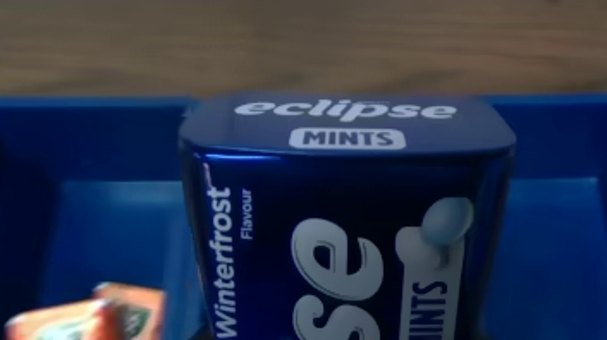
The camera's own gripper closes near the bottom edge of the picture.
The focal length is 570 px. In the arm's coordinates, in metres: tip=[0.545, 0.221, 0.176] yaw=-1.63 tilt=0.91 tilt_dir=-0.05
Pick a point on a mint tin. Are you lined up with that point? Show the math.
Mint tin: at (348, 255)
Where the gripper would land, going straight down: (354, 329)
Offset right in the image ≈ 0.000 m
Offset up in the image ≈ 0.004 m
Image right, in the arm's axes = (cos(yaw), sin(yaw)) = (cos(-1.63), sin(-1.63)) = (-0.059, -0.998)
Image up, in the arm's axes = (-sin(yaw), cos(yaw)) = (0.998, -0.059)
Move = offset right × image right + offset up × image up = 0.000 × (-0.059, -0.998) + 0.004 × (0.998, -0.059) = (0.004, 0.000) m
Target = tip + move = (0.545, 0.221) + (0.004, 0.000) = (0.549, 0.221) m
Length of the move = √(0.004² + 0.000²) = 0.004 m
Lined up (within 0.02 m)? 0.004 < 0.02, so yes
